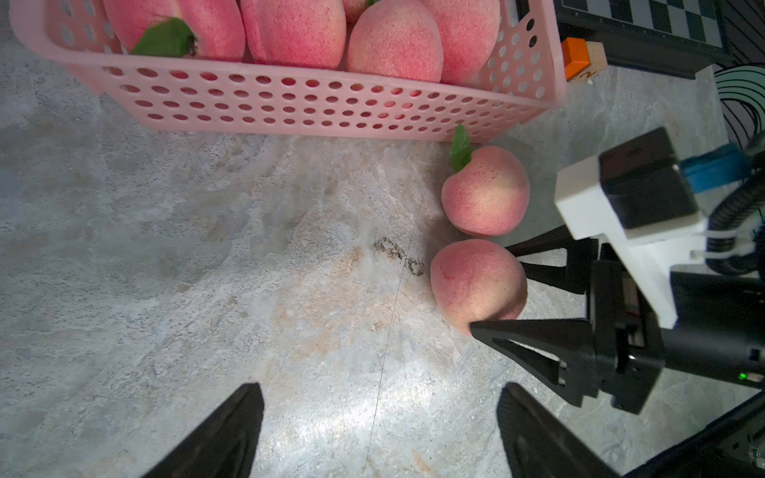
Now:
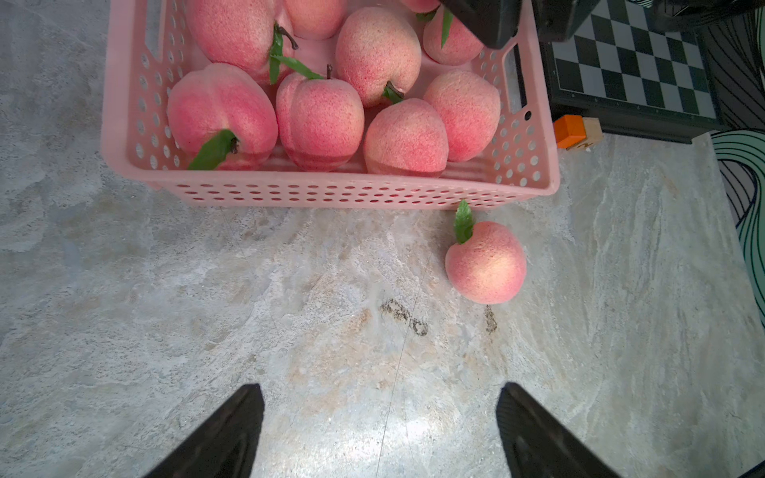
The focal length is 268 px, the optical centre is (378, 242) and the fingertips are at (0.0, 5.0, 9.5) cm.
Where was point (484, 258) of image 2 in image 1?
[485, 181]
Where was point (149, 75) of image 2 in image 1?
out of view
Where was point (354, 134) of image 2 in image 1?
[335, 37]
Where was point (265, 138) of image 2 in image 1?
[228, 36]
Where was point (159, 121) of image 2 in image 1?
[94, 11]
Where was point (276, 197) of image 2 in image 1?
[248, 116]
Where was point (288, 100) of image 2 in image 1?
out of view
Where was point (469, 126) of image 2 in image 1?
[466, 32]
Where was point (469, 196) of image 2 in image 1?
[466, 117]
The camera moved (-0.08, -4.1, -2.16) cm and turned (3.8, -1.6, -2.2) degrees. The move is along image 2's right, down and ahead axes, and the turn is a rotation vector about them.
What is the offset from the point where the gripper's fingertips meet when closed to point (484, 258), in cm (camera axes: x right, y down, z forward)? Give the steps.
Match in image 1: (485, 181)
Lens distortion: small, but non-square pixels can throw off triangulation
Depth ≈ 23.5 cm
Right of the camera = (x - centre x) × depth / focal length = (484 - 378) × 23.5 / 268 = 9.3 cm
Down from the camera = (y - centre y) × depth / focal length = (258 - 242) × 23.5 / 268 = 1.4 cm
Offset = (right, down, depth) - fingertips = (9.3, 1.4, 23.5) - (0.0, 5.0, 9.5) = (9.3, -3.6, 14.0) cm
Between the fingers? no
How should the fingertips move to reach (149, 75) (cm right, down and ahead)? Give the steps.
Match in image 1: out of view, so can't triangulate
Depth ≈ 17.9 cm
Right of the camera ≈ -15.3 cm
Down from the camera ≈ -10.5 cm
Offset = (right, down, depth) - fingertips = (-15.3, -10.5, 17.9) - (0.0, 5.0, 9.5) = (-15.3, -15.5, 8.4) cm
Between the fingers? no
